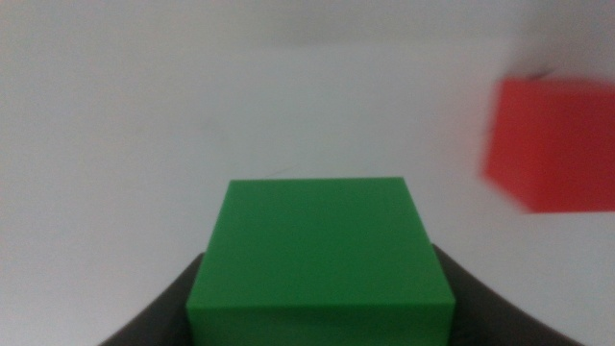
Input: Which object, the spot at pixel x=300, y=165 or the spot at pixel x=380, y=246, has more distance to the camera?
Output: the spot at pixel x=300, y=165
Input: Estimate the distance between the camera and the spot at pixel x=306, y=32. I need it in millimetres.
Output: about 199 mm
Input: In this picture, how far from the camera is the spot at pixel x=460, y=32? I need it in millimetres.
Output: about 202 mm
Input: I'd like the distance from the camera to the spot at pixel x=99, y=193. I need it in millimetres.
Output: about 216 mm
